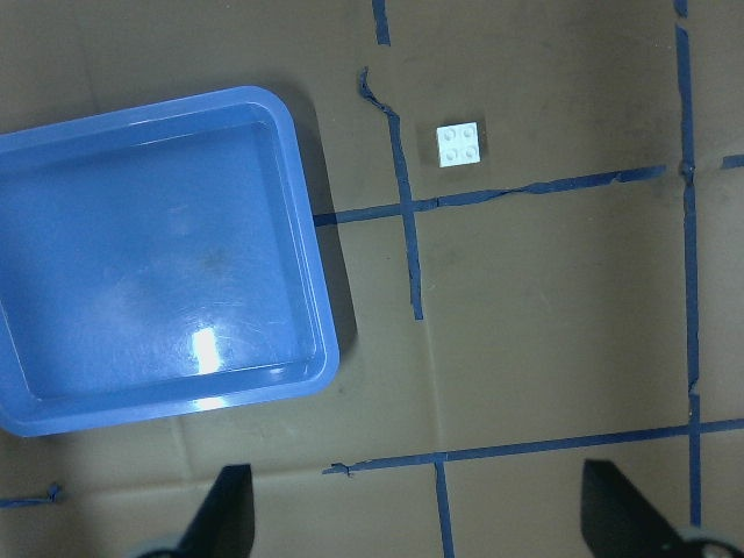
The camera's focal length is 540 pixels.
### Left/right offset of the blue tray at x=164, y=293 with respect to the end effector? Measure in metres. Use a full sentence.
The left-right offset of the blue tray at x=164, y=293 with respect to the end effector is 0.204 metres left.

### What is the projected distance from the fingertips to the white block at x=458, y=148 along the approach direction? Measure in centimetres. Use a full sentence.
Projected onto the approach axis, the distance from the fingertips to the white block at x=458, y=148 comes to 29.1 centimetres.

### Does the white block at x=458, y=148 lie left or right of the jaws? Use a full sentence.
Compared with the jaws, the white block at x=458, y=148 is off to the right.

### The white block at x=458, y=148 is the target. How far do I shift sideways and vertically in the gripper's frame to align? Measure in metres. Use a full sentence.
To center the white block at x=458, y=148 on the tool axis, the gripper moves 0.055 metres right and 0.132 metres up.

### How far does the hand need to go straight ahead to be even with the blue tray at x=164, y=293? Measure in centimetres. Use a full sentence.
The approach-axis offset between the TCP and the blue tray at x=164, y=293 is 33.5 centimetres.

